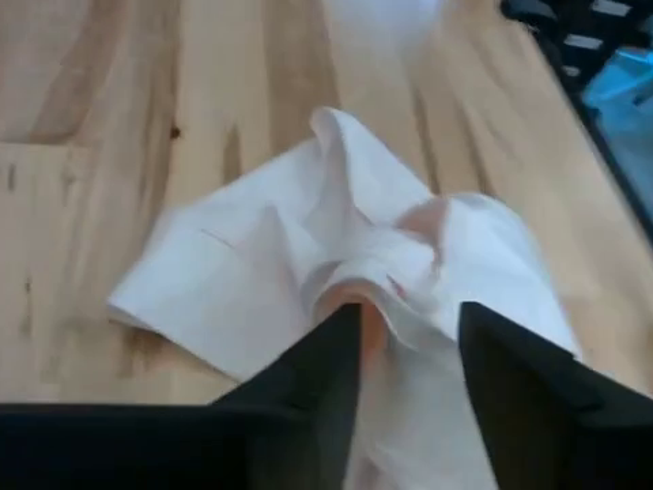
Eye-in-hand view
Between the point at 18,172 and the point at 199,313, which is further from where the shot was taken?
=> The point at 18,172.
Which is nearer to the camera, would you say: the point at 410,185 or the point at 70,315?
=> The point at 70,315.
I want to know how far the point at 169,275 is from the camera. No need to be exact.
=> About 7 inches.
